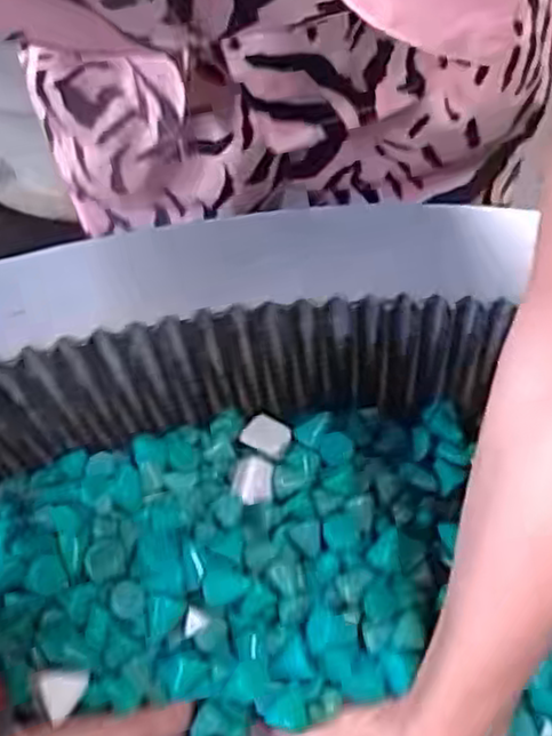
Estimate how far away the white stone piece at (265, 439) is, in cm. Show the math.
Edge pixels: (245, 426), (288, 448)
Real span ≈ 2.7 cm
Span in pixels = √((288 − 245)² + (448 − 426)²) = 48 px
Focal length ≈ 800 px
Depth = focal length × real span ÷ span in pixels = 800 × 2.7 ÷ 48 = 45.0 cm
